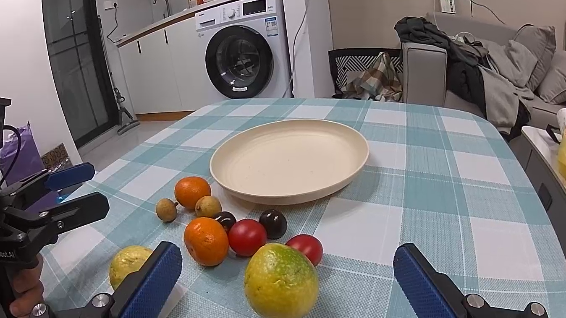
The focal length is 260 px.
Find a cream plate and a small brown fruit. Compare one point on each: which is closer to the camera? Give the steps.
Cream plate: pixel (290, 162), depth ≈ 35.0 cm
Small brown fruit: pixel (208, 205), depth ≈ 25.3 cm
Depths: 25.3 < 35.0
Closer: small brown fruit
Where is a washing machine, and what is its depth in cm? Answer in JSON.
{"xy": [241, 35], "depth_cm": 145.1}
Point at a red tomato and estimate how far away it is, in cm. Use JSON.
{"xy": [248, 233], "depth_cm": 21.3}
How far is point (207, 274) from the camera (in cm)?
20.7
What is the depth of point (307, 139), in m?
0.398
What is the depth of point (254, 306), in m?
0.143
